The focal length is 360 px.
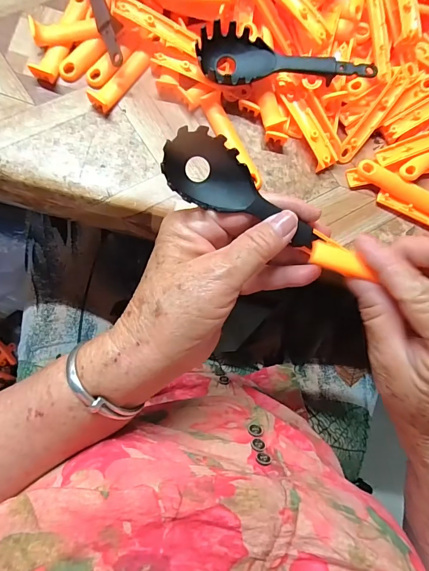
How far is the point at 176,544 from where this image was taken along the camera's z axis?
0.591 feet

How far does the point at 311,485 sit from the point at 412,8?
0.35 meters

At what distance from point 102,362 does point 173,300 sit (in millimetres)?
52

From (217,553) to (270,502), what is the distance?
37 mm

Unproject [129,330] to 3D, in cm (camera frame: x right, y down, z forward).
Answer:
(-4.6, 2.4, 19.2)

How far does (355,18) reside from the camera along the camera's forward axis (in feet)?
0.86

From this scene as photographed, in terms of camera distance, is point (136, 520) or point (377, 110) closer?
point (136, 520)

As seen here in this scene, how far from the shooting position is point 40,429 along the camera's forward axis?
198 millimetres

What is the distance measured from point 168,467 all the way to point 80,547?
0.06m

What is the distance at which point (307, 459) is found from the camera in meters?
0.29

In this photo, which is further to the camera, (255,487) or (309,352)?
(309,352)

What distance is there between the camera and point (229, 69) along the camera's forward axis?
0.870ft

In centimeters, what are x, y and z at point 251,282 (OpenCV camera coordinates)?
(2.4, -0.2, 23.5)

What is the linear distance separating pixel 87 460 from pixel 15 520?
5.3 centimetres

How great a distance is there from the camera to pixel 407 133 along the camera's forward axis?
27.6 centimetres

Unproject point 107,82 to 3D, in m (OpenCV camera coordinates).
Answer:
(-0.078, -0.149, 0.261)

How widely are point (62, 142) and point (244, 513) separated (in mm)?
264

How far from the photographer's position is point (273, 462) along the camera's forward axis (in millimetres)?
264

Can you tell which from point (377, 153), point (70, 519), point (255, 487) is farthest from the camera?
point (377, 153)

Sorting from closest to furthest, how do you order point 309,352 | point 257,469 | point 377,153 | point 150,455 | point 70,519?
point 70,519, point 150,455, point 257,469, point 377,153, point 309,352

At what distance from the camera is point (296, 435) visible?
11.93 inches

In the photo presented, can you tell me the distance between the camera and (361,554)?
192 millimetres

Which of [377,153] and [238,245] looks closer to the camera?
[238,245]
